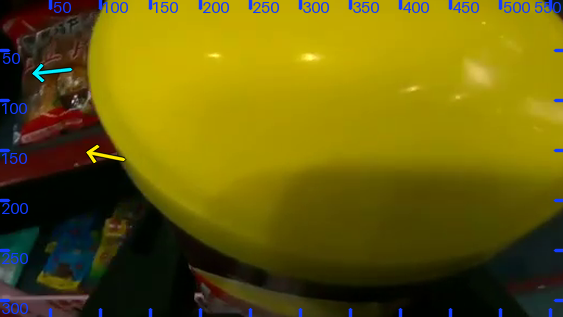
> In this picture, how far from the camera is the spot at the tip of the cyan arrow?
21.3 inches.
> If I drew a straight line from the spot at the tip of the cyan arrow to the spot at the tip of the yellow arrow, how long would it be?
6.6 inches.
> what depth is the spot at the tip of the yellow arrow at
20.4 inches.
